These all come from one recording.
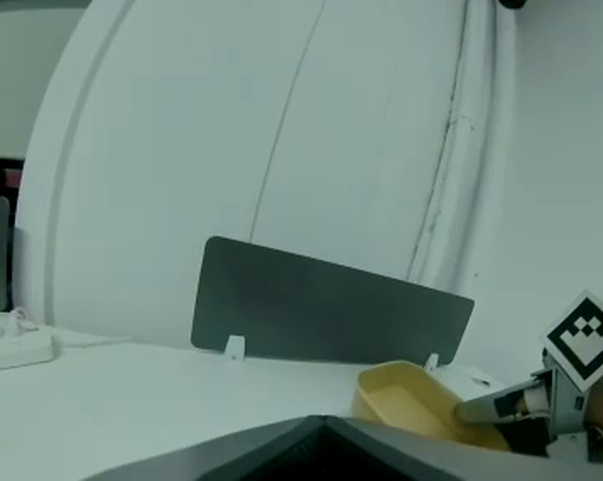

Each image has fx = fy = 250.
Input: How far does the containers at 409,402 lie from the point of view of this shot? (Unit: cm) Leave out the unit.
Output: 26.3
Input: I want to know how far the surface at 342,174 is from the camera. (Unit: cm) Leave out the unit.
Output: 68.9
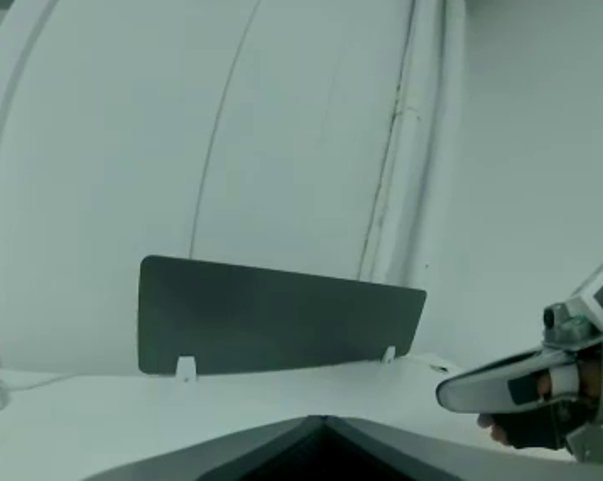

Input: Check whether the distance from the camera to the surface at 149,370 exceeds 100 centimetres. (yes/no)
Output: no
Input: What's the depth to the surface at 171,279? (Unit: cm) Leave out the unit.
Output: 43.6
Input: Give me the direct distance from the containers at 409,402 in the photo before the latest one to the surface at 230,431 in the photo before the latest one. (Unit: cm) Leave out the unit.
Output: 25.7
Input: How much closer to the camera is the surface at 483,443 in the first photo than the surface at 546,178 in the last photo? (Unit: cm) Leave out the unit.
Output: 48.5
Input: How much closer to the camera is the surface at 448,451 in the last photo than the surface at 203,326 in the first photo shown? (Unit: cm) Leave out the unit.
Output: 42.8
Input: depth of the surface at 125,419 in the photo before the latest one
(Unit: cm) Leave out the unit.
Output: 25.9
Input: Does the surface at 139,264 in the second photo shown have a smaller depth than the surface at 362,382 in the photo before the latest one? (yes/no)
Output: no
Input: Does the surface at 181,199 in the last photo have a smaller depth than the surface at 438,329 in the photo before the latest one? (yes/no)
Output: yes
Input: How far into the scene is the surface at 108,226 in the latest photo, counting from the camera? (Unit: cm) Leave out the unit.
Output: 47.6
